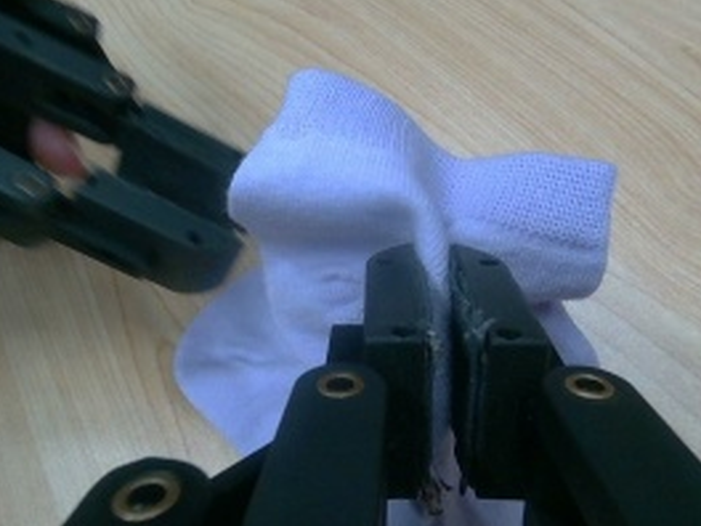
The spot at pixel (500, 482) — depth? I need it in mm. 78mm
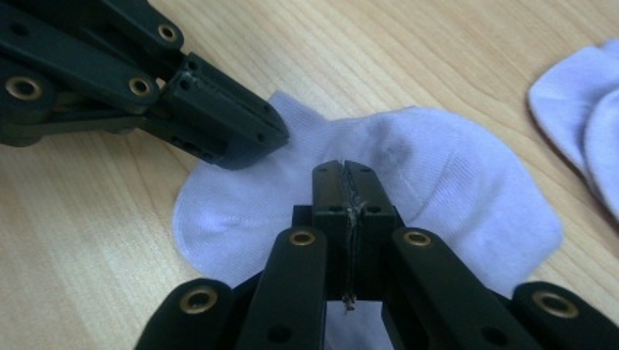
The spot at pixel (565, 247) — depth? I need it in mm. 115mm
